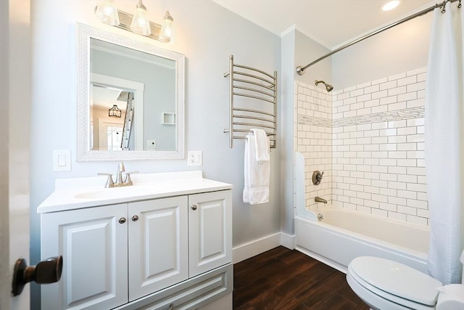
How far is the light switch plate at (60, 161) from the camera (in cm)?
117.1
